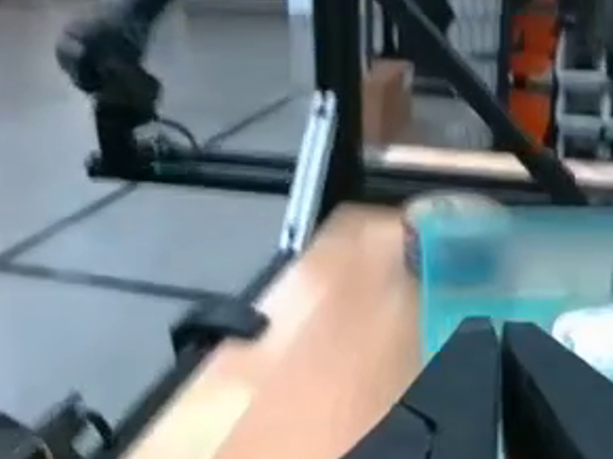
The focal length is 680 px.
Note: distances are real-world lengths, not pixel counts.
As the crow flies, point (394, 207) to point (127, 352) is 144 centimetres.
In this photo, of point (127, 352) and point (274, 316), the more distant one is point (127, 352).
The camera's distance to point (159, 285) comes out to 225 centimetres.
Comparing point (534, 436) with point (289, 262), the nearer to the camera is point (534, 436).
Of point (394, 207) and point (150, 314), the one nearer the lens is point (394, 207).
